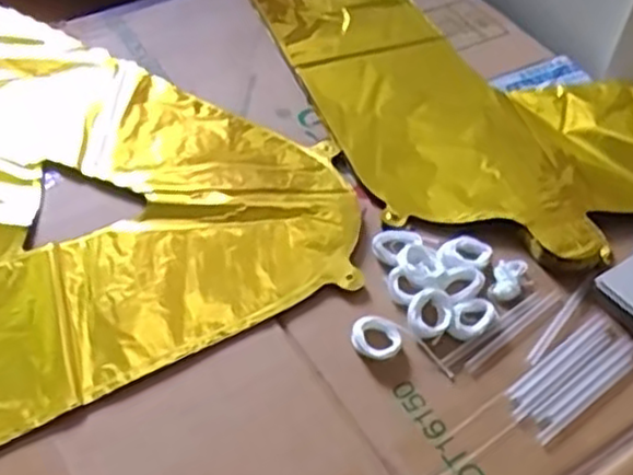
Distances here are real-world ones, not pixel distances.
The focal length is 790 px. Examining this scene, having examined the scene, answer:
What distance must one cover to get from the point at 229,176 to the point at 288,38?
0.162 metres

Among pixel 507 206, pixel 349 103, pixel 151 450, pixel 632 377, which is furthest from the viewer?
pixel 349 103

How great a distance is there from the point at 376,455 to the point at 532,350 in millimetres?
111

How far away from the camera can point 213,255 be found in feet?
1.498

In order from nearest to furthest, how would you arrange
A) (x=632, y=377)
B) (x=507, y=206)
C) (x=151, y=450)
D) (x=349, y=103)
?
(x=151, y=450)
(x=632, y=377)
(x=507, y=206)
(x=349, y=103)

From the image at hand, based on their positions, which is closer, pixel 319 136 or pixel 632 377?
pixel 632 377

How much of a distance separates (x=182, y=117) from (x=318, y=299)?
0.579 ft

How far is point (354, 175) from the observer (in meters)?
0.518

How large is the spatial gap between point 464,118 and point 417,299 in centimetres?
16.9

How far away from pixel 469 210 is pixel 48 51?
0.333 m

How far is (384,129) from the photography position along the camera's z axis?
546 mm

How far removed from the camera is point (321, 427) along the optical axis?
0.401 meters

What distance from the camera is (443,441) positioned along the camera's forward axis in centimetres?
39.9

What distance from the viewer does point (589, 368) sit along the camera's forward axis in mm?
436

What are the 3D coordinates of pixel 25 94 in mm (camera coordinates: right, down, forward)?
(-197, -97, 529)

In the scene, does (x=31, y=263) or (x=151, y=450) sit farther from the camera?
(x=31, y=263)

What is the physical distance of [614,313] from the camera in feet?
1.511

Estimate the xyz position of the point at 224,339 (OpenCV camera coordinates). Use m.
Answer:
(-0.050, 0.055, 0.425)

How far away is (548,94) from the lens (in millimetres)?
576

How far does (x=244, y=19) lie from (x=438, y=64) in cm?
15.9

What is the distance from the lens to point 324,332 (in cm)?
43.5

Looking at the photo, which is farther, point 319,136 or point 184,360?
point 319,136

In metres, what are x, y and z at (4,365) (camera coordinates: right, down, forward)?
(-0.163, 0.066, 0.408)
